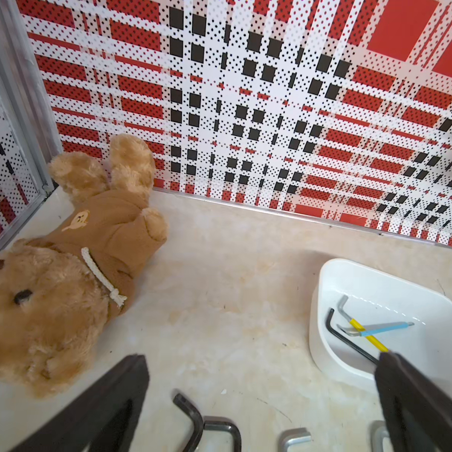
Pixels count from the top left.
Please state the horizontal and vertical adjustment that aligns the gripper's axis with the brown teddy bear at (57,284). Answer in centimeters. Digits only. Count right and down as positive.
[-19.8, 7.5]
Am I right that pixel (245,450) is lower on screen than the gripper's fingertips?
yes
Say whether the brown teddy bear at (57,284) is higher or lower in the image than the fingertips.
higher
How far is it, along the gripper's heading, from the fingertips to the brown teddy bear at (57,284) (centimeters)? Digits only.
13.4
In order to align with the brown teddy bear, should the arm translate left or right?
left
